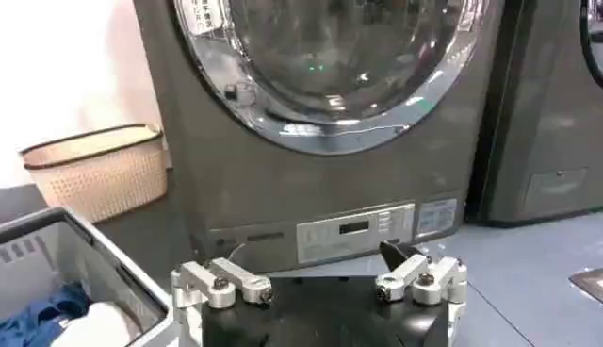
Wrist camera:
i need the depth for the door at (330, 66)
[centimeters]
Around 58.1 cm
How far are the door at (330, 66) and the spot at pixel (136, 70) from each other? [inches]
Around 40.3 in
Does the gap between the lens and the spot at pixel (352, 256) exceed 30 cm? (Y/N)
Y
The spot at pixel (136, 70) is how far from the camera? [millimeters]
Around 1260 mm
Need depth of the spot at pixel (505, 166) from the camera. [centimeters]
Around 75.4 cm
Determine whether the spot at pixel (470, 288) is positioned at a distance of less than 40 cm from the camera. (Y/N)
N
